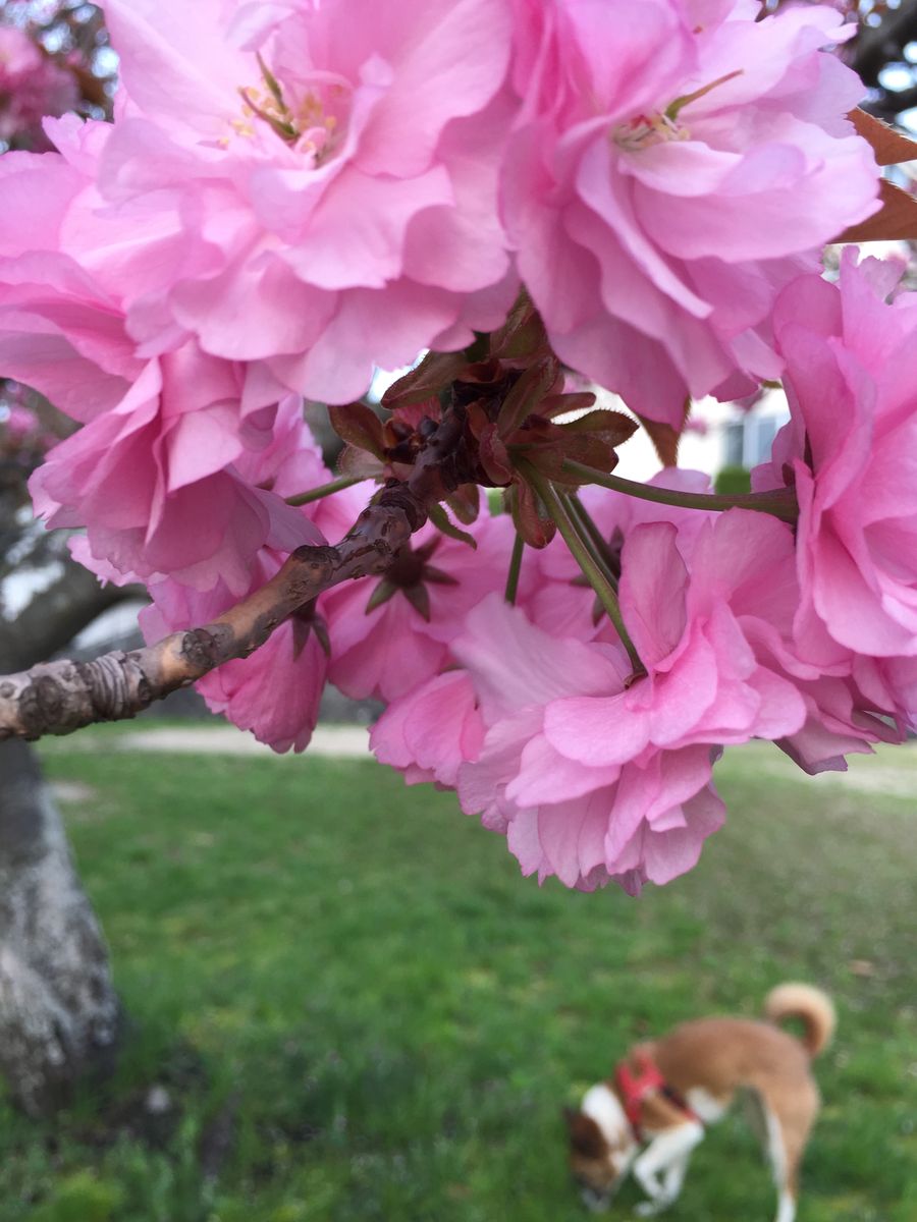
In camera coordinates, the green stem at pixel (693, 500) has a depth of 25.1 cm.
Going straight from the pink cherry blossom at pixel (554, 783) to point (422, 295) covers 7.3 cm.
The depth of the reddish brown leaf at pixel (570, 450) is 25.1 cm.
